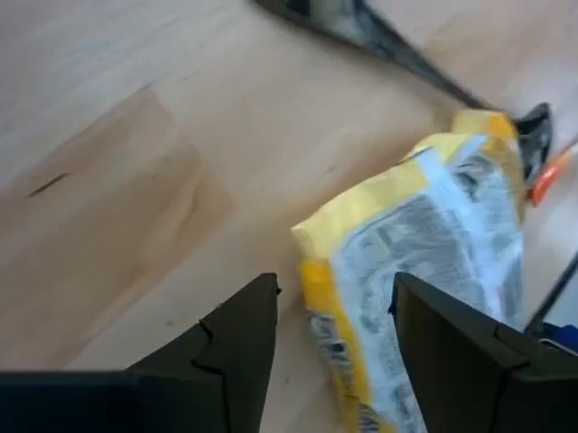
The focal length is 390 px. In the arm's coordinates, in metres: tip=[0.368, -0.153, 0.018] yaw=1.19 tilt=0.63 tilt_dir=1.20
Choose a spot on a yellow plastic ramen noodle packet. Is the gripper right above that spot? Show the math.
Yellow plastic ramen noodle packet: at (425, 223)
Spot straight below the gripper: (323, 279)
Offset right in the picture ≈ 0.039 m
Offset up in the picture ≈ 0.010 m
Picture right, in the arm's axes = (cos(yaw), sin(yaw)) = (cos(1.19), sin(1.19)) = (0.372, 0.928)
Picture up, in the arm's axes = (-sin(yaw), cos(yaw)) = (-0.928, 0.372)
Move = offset right * picture right + offset up * picture up = 0.039 * (0.372, 0.928) + 0.010 * (-0.928, 0.372) = (0.005, 0.040) m
Goal = tip + move = (0.368, -0.153) + (0.005, 0.040) = (0.373, -0.113) m
Distance to move = sqrt(0.005^2 + 0.040^2) = 0.040 m
Lined up (within 0.02 m)? 0.040 >= 0.02, so no
